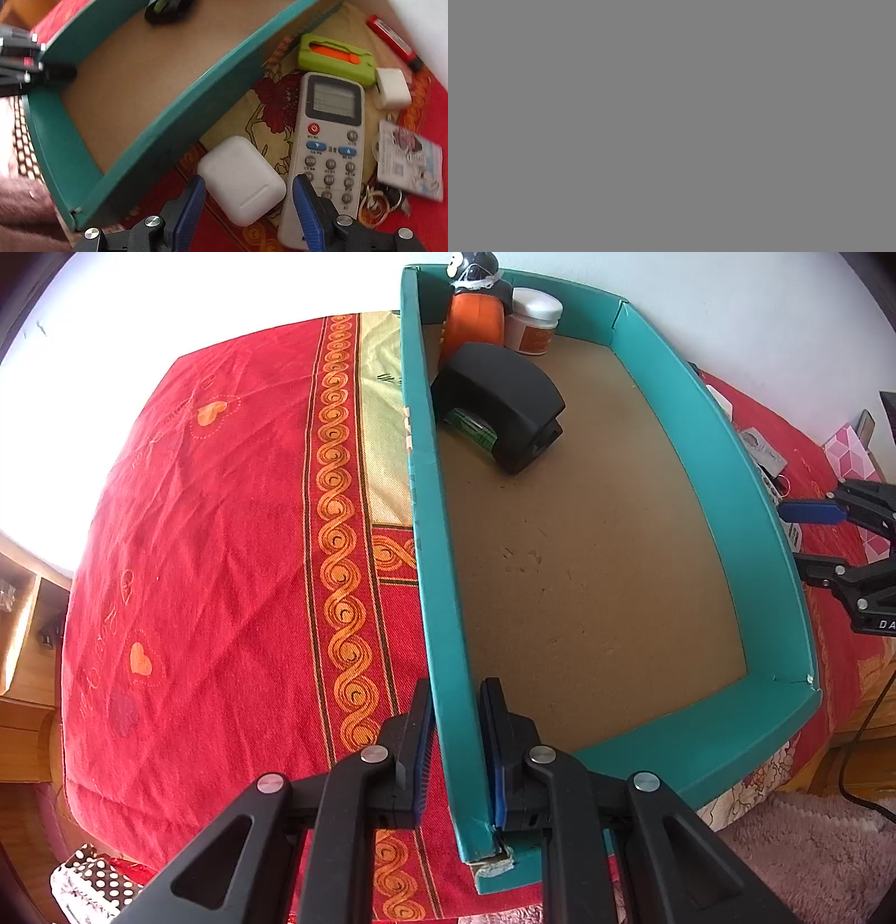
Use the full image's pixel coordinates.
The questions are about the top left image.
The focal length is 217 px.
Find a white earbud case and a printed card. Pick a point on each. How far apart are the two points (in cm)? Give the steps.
White earbud case: pixel (243, 179), depth ≈ 11.8 cm
Printed card: pixel (411, 158), depth ≈ 13.6 cm
Gap in the image plane ≈ 13.4 cm
Depth gap = 13.6 - 11.8 = 1.8 cm
Distance = √(gap in the image plane² + depth gap²) = √(13.4² + 1.8²) = 13.5 cm
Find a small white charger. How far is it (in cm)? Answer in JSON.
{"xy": [391, 89], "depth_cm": 15.0}
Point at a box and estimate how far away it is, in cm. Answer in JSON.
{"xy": [215, 71], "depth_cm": 11.3}
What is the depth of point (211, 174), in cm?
12.1
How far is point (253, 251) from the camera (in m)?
0.13
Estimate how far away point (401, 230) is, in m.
0.06
